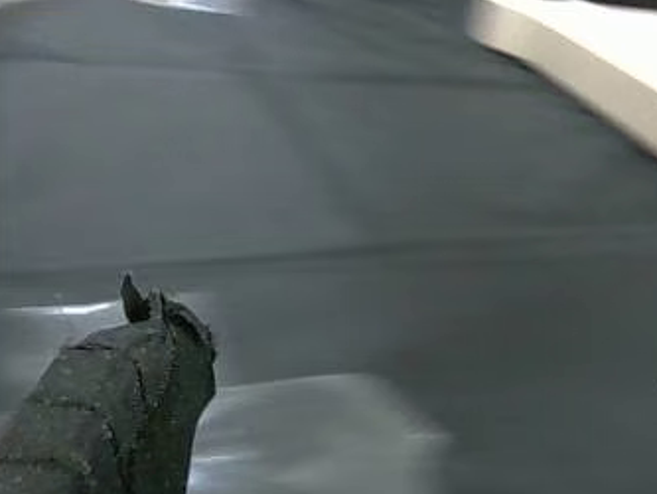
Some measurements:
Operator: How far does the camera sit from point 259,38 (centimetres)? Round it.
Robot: 52 centimetres
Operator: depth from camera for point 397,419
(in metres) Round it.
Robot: 0.24 metres
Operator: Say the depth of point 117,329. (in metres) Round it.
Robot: 0.09 metres
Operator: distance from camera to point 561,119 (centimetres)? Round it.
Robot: 49 centimetres
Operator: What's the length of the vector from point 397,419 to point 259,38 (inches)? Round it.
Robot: 14 inches
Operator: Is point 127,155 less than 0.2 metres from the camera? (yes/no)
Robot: No
